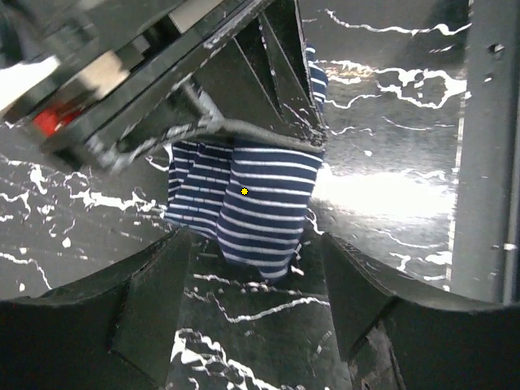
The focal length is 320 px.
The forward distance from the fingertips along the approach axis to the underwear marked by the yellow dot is 2.5 centimetres.
